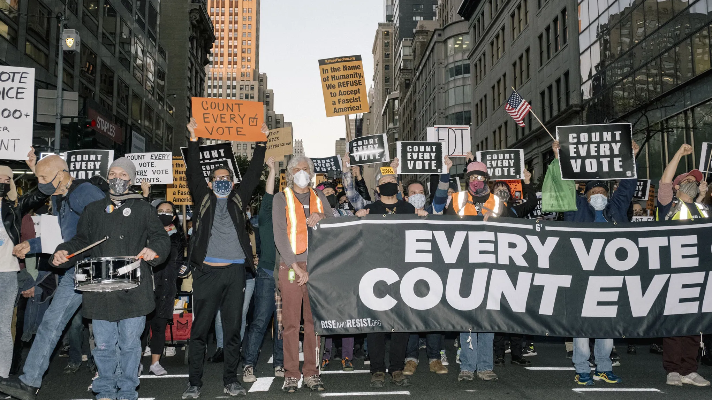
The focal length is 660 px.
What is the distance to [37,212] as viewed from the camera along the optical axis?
11.0 metres

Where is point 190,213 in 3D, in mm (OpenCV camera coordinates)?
(-4982, 393, 19771)

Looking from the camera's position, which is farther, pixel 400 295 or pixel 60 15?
pixel 60 15

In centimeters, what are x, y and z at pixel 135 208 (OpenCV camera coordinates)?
(-192, 7, 573)

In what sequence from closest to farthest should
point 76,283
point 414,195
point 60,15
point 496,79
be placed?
point 76,283, point 414,195, point 60,15, point 496,79

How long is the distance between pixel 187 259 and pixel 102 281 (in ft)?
11.0

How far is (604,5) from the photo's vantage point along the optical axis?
31.3 metres

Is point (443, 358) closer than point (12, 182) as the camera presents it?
No

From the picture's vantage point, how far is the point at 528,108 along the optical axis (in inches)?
738

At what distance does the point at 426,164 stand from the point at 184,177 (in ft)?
22.9

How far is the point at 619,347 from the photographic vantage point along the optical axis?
10479 millimetres

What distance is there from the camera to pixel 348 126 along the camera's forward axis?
42.8 ft

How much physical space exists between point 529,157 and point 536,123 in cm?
234

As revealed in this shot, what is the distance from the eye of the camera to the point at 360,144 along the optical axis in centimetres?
1420

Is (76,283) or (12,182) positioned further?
(12,182)

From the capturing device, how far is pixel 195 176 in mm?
6671

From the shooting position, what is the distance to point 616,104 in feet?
97.2

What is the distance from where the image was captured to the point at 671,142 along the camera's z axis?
2549 cm

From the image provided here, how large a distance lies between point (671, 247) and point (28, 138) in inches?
307

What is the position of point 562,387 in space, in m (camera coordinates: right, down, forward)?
(2.11, 1.92, 6.80)

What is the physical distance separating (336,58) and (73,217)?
26.4 ft

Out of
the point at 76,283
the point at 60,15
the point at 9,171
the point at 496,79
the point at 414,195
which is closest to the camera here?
the point at 76,283

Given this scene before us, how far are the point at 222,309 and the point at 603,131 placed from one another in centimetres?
579
